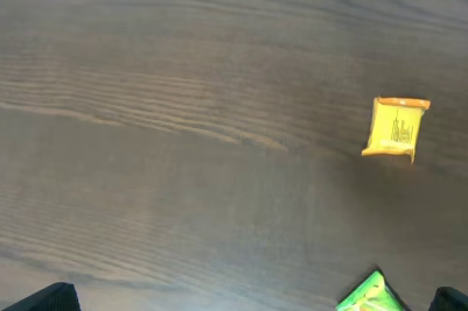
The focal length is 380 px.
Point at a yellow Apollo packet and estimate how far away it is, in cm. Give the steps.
Location: (399, 112)
Edge pixels: (390, 153), (403, 98)
Apparent size = √((403 − 390)² + (153 − 98)²) = 57 px
Actual size ≈ 6.7 cm
Depth = focal length × actual size ÷ apparent size = 380 × 6.7 ÷ 57 = 44.7 cm
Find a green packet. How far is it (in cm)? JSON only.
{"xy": [370, 306], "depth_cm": 37.5}
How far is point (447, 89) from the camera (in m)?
0.458
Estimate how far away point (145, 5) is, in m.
0.556
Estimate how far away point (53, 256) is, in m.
0.451
